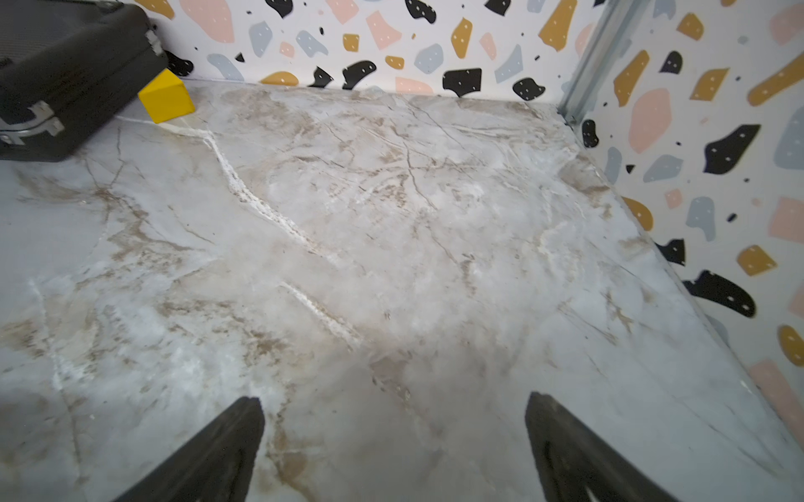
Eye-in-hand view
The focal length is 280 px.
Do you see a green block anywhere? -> no
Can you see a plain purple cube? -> no
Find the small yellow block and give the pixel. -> 168,101
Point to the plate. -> This photo doesn't show any plate.
